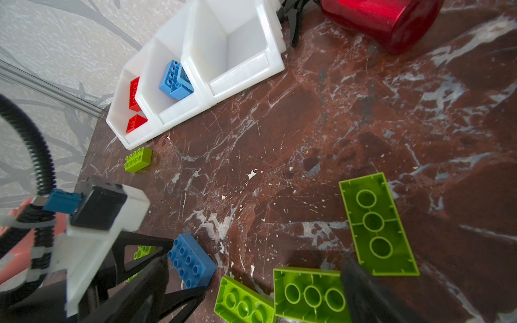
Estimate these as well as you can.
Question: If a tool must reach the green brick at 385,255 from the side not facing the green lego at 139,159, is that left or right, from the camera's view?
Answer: right

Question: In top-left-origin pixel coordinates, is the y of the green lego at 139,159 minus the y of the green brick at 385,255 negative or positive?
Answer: negative

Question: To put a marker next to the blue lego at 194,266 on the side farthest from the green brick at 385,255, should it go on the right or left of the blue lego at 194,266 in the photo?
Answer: left

